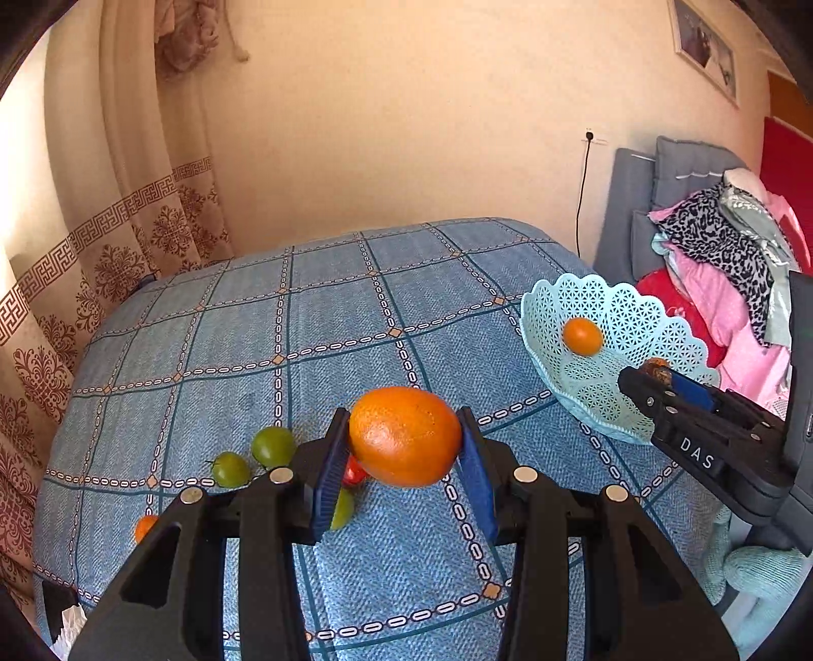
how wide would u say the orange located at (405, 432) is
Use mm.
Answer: about 37 mm
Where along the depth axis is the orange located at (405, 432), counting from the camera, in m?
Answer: about 0.095 m
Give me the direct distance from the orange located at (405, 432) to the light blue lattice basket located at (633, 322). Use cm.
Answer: about 32.3 cm
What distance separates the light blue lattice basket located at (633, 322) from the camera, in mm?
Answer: about 283 mm
